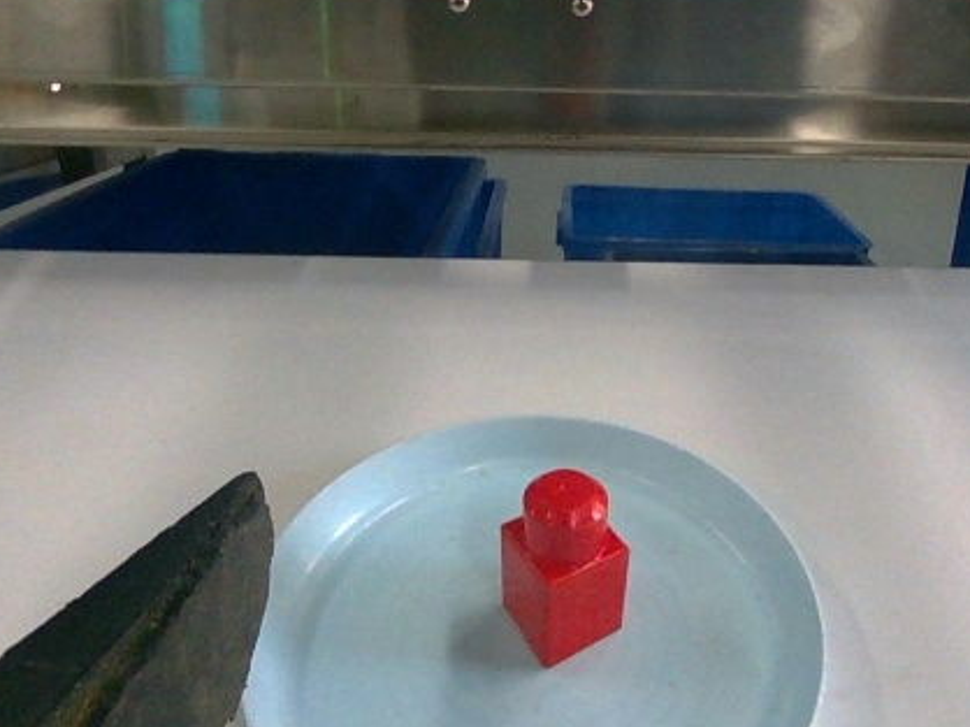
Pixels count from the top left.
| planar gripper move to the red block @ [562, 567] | 1 cm to the left, 14 cm down |
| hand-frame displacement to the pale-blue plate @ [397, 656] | 7 cm to the left, 17 cm down, 12 cm forward |
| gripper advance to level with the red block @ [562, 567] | 13 cm |
